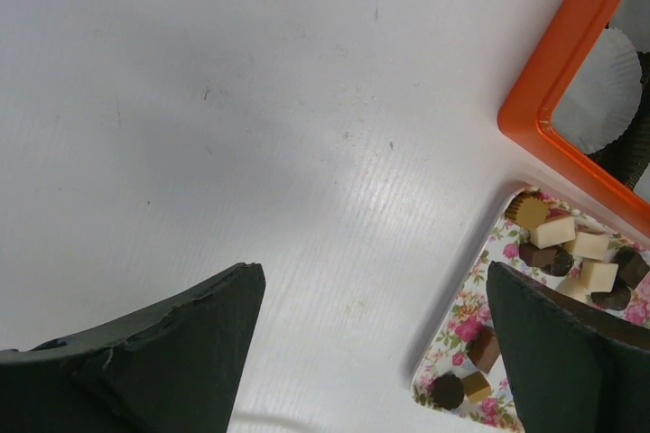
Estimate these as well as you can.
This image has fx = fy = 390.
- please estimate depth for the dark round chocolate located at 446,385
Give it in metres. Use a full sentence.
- The depth of the dark round chocolate located at 446,385 is 0.348 m.
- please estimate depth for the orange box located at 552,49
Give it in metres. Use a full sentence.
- The depth of the orange box located at 552,49 is 0.284 m.
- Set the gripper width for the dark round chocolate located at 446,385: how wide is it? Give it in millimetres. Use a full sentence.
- In reality, the dark round chocolate located at 446,385 is 28 mm wide.
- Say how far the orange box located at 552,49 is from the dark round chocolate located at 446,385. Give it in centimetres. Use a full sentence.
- The Euclidean distance from the orange box located at 552,49 to the dark round chocolate located at 446,385 measures 28.8 cm.
